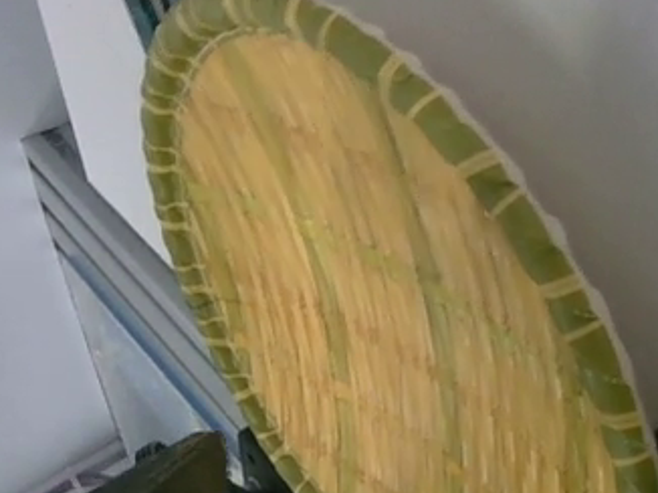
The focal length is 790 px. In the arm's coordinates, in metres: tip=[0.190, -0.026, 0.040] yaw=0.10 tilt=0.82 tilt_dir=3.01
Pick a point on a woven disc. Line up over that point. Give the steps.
Woven disc: at (412, 348)
Where the gripper would land: (509, 399)
Gap right in the image ≈ -0.035 m
Gap up in the image ≈ -0.011 m, after correcting for the viewing angle (in raw pixels, the point is above the landing spot)
Image right, in the arm's axes = (cos(yaw), sin(yaw)) = (cos(0.10), sin(0.10)) = (0.995, 0.100)
Image up, in the arm's axes = (-sin(yaw), cos(yaw)) = (-0.100, 0.995)
Move = gap right * image right + gap up * image up = -0.035 * (0.995, 0.100) + (-0.011) * (-0.100, 0.995) = (-0.034, -0.014) m
New position = tip + move = (0.190, -0.026) + (-0.034, -0.014) = (0.156, -0.040) m
Distance to move = sqrt((-0.034)^2 + (-0.014)^2) = 0.037 m
Lined up before moving (within 0.02 m)? 0.037 >= 0.02, so no
